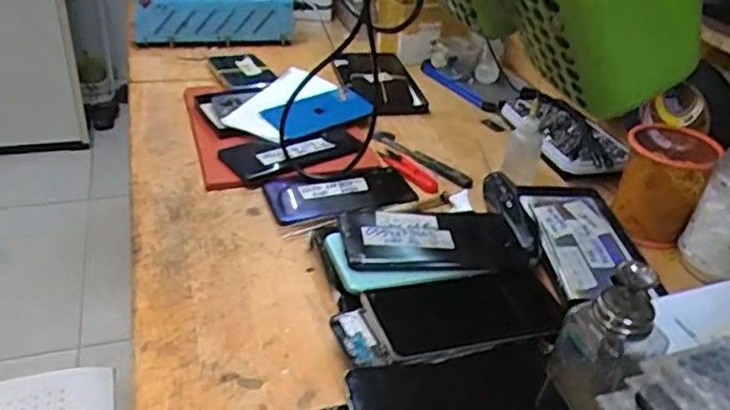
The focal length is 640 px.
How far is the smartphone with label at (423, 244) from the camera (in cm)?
56.1
